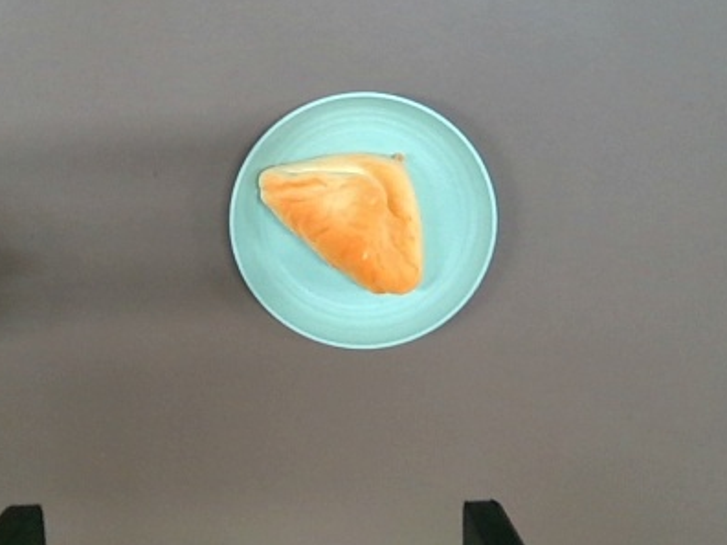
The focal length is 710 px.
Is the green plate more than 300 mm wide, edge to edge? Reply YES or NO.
NO

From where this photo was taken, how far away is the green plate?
562 mm

